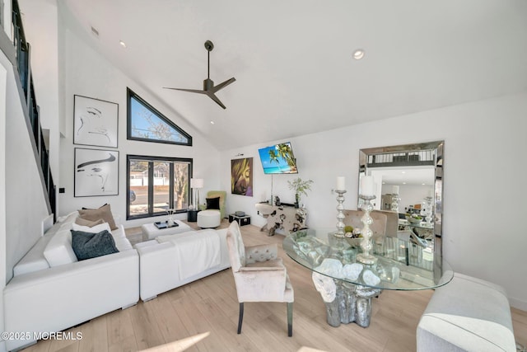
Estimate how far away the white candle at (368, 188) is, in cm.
186.0
